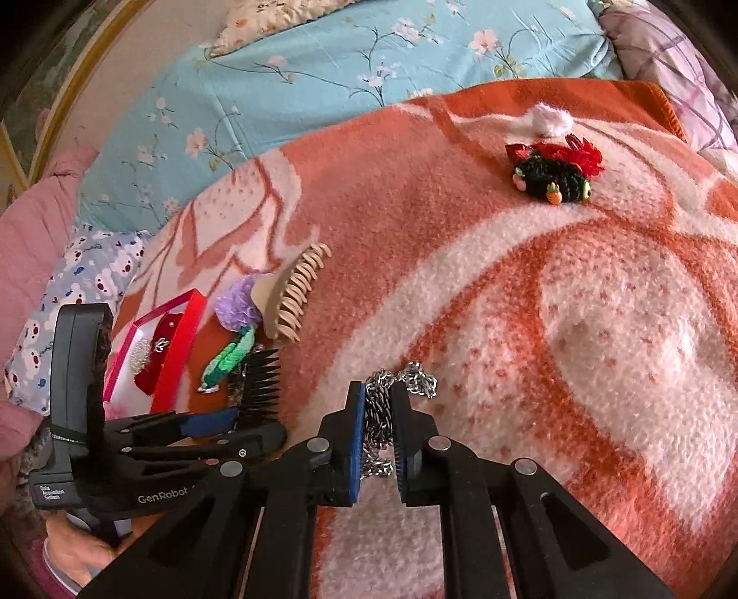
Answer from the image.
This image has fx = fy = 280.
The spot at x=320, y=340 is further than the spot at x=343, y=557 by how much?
11.6 centimeters

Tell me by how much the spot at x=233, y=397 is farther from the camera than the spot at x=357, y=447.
15.3 centimeters

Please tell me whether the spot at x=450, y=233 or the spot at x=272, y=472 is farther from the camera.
the spot at x=450, y=233

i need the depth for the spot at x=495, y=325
15.5 centimeters

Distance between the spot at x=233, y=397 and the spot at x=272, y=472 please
20.2 centimeters

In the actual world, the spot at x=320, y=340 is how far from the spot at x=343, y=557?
15.4 centimeters

